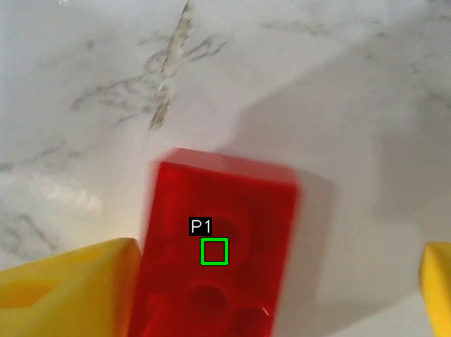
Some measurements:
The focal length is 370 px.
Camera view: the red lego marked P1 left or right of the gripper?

Left.

